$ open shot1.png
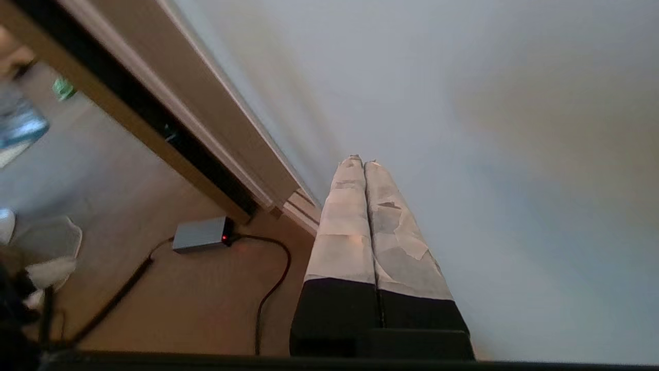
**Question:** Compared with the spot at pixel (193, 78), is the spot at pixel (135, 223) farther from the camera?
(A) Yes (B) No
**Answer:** (A) Yes

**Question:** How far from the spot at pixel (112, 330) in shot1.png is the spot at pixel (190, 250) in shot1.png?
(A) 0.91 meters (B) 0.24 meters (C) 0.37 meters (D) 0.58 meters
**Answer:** (C) 0.37 meters

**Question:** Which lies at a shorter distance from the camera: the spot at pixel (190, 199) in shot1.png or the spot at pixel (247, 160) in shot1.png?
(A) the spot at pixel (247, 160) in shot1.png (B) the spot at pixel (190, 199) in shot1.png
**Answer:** (A) the spot at pixel (247, 160) in shot1.png

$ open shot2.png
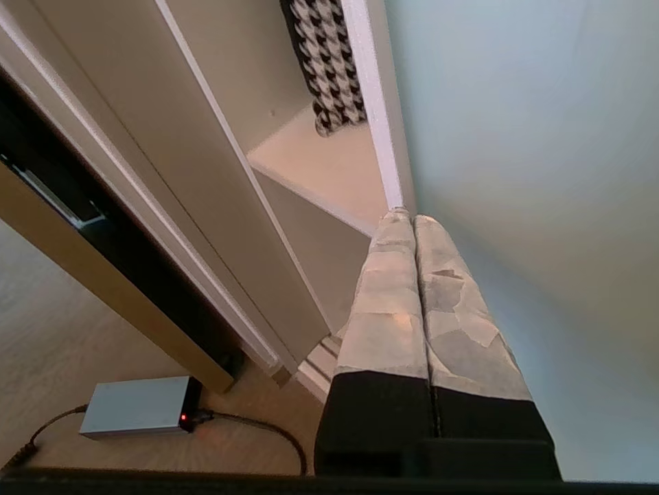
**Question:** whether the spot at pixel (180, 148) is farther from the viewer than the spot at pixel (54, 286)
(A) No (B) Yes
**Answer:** (A) No

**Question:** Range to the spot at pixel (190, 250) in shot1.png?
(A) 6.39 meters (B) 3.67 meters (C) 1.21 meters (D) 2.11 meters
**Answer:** (C) 1.21 meters

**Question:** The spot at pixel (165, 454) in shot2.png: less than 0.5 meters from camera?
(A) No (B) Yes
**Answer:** (A) No

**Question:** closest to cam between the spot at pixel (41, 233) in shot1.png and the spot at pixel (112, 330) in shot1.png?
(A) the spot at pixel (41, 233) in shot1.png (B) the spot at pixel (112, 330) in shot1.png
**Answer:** (B) the spot at pixel (112, 330) in shot1.png

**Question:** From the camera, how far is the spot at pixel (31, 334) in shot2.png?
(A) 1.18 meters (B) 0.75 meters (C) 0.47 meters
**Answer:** (A) 1.18 meters

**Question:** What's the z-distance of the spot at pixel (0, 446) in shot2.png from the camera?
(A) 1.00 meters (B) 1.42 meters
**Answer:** (A) 1.00 meters

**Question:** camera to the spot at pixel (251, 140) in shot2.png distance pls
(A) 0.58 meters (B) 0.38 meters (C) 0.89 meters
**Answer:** (A) 0.58 meters

